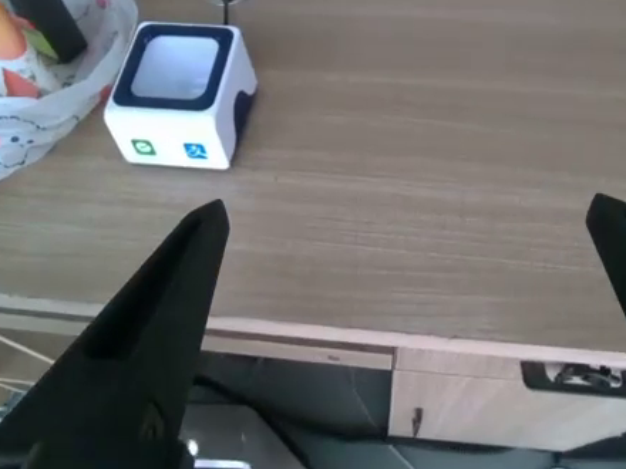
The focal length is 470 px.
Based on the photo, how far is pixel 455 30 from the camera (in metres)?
0.49

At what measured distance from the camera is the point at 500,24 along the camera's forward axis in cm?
49.7

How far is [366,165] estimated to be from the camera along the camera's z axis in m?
0.40

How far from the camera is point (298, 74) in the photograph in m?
0.47

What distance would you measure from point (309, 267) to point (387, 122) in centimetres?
16.4

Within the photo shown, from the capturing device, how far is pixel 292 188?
1.296ft

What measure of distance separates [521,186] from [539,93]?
0.401 feet

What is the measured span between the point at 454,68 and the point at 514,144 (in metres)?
0.11

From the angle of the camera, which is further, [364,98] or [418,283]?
[364,98]

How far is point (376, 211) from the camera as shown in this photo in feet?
1.24

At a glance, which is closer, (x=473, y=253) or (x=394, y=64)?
(x=473, y=253)

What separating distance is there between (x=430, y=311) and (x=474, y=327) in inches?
1.31

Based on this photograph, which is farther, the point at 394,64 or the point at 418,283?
the point at 394,64

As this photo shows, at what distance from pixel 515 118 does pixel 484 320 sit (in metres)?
0.21

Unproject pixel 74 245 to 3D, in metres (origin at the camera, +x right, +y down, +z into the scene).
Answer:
(-0.182, 0.008, 0.381)

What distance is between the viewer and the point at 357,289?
0.35 metres

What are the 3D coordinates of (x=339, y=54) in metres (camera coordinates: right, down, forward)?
(0.029, -0.186, 0.480)

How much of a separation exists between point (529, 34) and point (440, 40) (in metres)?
0.10

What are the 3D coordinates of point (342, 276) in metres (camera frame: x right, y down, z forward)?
(0.023, 0.032, 0.352)

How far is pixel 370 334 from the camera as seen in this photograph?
1.094ft

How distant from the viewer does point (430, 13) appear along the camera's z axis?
51.1cm
